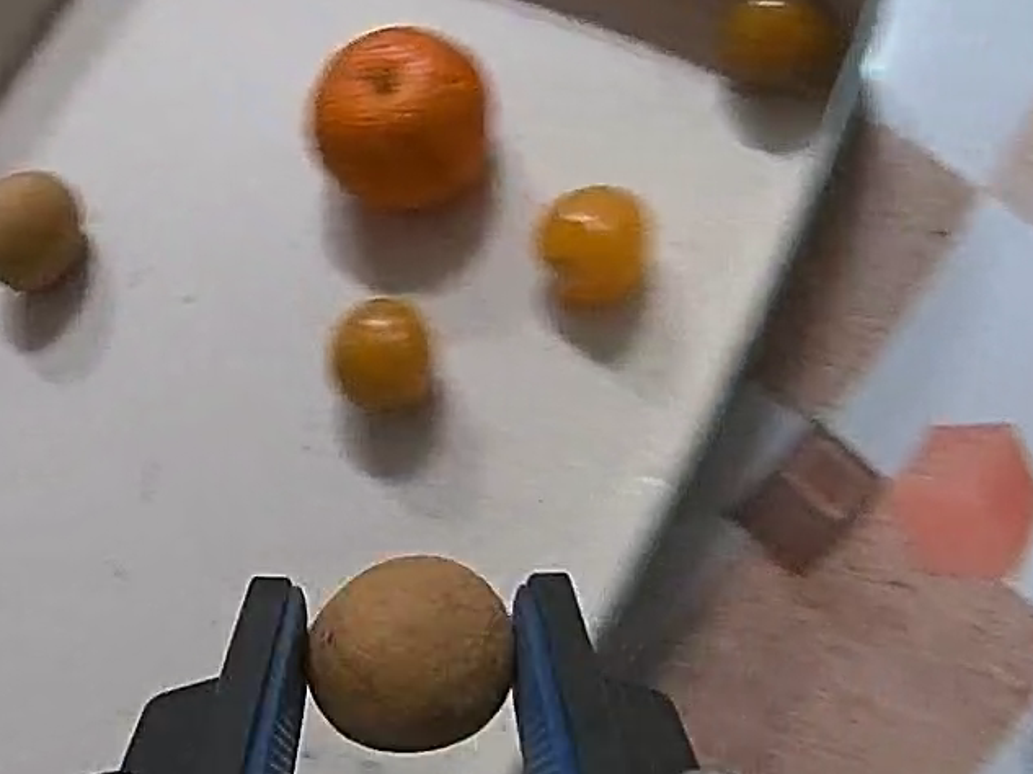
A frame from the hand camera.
Query: First claim: the brown fruit at column 413, row 660 is not nearer the camera than the orange tomato at column 377, row 358. Second claim: the orange tomato at column 377, row 358 is not nearer the camera than the brown fruit at column 413, row 660. Which is mistaken, the first claim or the second claim?
Result: the first claim
Query: Of the brown fruit at column 413, row 660 and the orange tomato at column 377, row 358, is the orange tomato at column 377, row 358 the one that isn't nearer the camera?
Result: yes
Query: In image coordinates where y increases downward, which object has the bigger y value: the orange tomato at column 377, row 358 or the brown fruit at column 413, row 660?
Result: the brown fruit
